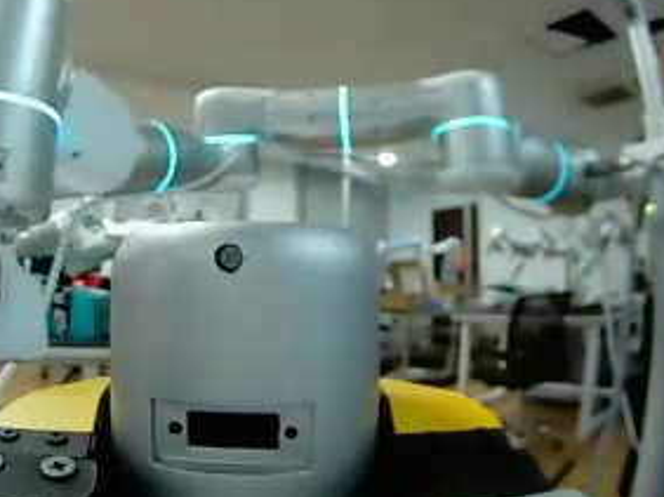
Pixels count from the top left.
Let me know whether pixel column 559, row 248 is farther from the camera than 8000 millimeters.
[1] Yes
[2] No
[2]
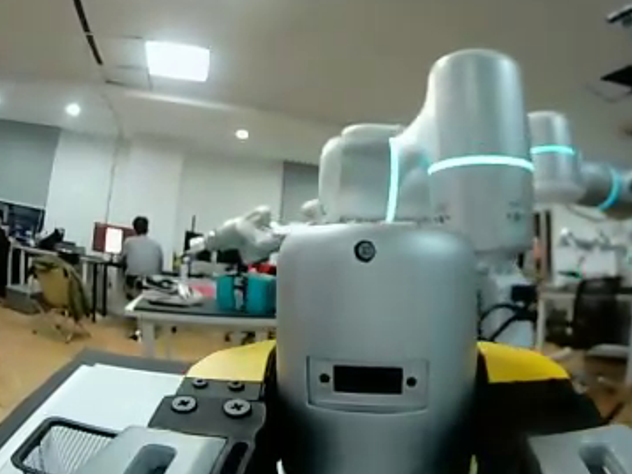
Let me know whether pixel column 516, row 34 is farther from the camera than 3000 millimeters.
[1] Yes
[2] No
[2]
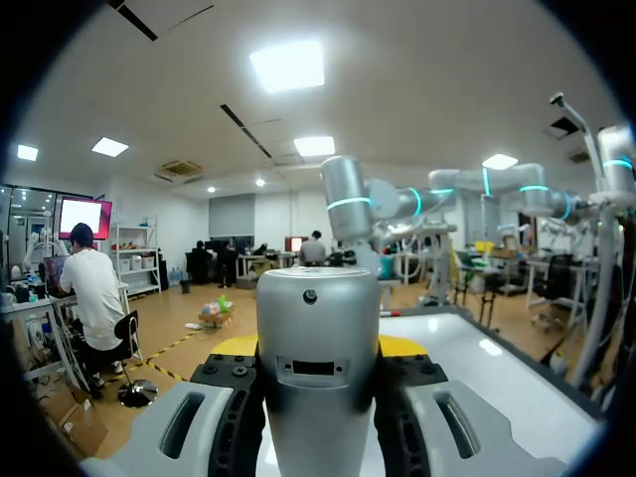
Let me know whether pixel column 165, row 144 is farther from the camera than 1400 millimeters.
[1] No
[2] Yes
[2]
